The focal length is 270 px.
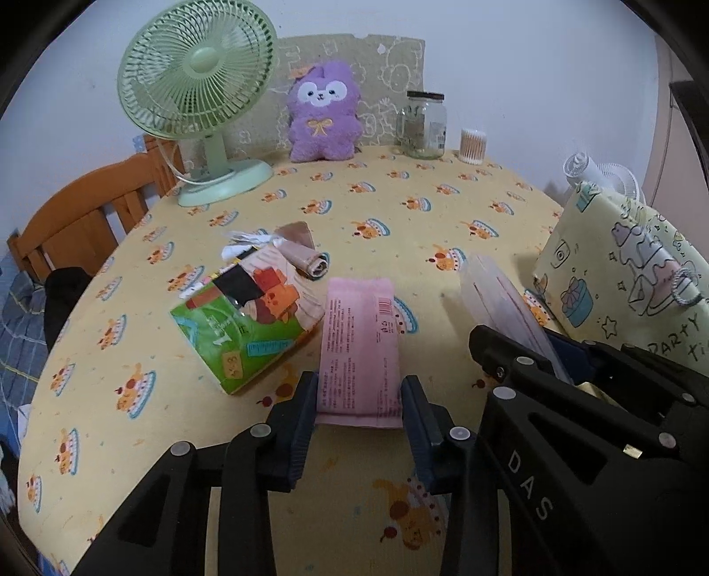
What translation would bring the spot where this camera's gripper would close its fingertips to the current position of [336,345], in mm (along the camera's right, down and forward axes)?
(-10, -17, 3)

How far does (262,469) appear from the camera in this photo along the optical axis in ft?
0.207

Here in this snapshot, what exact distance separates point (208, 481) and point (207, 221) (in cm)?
31.8

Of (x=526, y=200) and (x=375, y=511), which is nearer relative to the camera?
(x=375, y=511)

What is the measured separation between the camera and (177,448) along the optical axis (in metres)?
0.061

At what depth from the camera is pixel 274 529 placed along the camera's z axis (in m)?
0.088

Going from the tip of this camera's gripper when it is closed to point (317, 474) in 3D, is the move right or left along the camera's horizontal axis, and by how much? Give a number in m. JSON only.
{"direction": "left", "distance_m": 0.018}

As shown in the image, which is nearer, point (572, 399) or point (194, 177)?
point (572, 399)

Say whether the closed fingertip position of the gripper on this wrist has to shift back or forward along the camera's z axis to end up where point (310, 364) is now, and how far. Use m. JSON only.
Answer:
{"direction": "forward", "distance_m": 0.022}

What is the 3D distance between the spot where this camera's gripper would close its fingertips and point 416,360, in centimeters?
4.2

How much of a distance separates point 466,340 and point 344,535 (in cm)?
13.1

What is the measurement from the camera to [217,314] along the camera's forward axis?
123mm

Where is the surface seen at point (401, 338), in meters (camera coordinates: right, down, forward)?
(0.027, 0.017, 0.165)

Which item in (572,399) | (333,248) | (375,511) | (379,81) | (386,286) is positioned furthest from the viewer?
(379,81)

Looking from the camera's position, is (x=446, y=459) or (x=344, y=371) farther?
(x=344, y=371)

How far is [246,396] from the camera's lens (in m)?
0.138

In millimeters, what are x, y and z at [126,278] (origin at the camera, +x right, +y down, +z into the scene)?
(-254, -34, 220)

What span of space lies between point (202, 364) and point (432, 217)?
0.259m

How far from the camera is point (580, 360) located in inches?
3.62

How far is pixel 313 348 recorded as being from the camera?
161 mm

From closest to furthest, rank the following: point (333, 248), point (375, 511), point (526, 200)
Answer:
point (375, 511) → point (333, 248) → point (526, 200)

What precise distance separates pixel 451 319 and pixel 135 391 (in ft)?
0.728

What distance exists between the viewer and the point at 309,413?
0.318 ft

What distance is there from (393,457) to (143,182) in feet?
2.398

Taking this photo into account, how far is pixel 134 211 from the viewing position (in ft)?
1.612

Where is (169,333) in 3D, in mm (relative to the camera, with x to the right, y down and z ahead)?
(-141, 17, 169)

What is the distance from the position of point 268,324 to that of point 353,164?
1.288 ft
